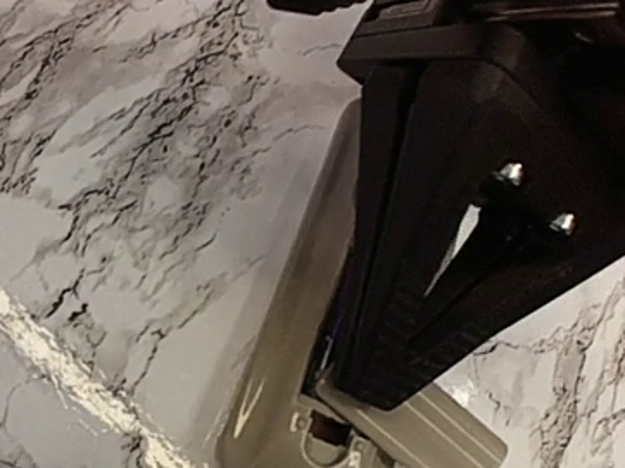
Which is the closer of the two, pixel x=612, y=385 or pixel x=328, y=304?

Pixel x=328, y=304 sits closer.

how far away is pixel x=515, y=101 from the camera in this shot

4.2 in.

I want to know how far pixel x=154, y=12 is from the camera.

Somewhere near 8.0 in.

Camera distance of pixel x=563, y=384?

Its depth is about 7.9 in.

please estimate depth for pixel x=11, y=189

Pixel x=11, y=189 sits about 6.4 in away.

